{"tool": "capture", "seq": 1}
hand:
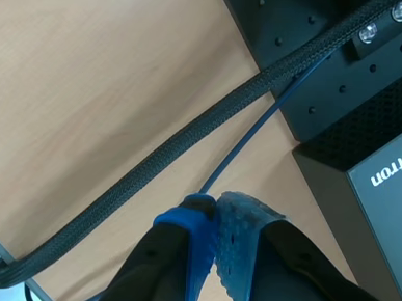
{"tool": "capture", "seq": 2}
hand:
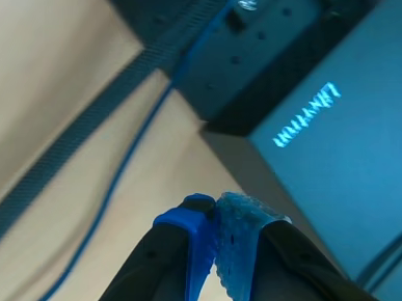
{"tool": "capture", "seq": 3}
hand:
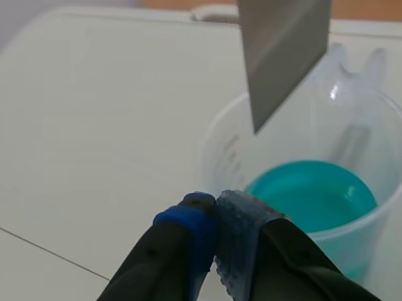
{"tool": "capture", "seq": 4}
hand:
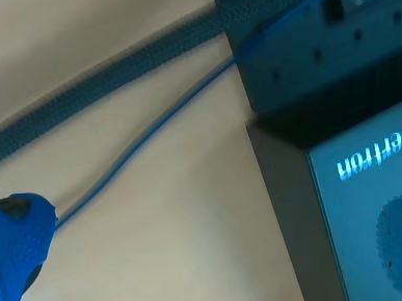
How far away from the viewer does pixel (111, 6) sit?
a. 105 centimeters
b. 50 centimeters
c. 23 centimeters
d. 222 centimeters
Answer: c
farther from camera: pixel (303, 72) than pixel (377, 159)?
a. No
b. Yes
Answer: b
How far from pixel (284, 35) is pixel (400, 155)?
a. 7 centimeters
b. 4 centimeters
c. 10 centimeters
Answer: c
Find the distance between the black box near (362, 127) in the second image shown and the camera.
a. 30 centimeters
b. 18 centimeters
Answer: a
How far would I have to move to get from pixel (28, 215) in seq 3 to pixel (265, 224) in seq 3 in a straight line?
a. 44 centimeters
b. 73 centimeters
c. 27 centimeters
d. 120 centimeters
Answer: c
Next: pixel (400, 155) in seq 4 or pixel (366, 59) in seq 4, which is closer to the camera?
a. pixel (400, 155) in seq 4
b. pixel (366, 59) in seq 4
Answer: a
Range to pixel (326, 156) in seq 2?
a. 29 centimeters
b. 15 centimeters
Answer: a
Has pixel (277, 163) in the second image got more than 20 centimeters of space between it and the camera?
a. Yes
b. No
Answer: a
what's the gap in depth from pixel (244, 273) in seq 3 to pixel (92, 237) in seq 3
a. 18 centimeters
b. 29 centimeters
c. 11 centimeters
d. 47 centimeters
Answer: a
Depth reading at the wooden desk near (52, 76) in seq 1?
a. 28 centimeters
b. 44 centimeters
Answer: a
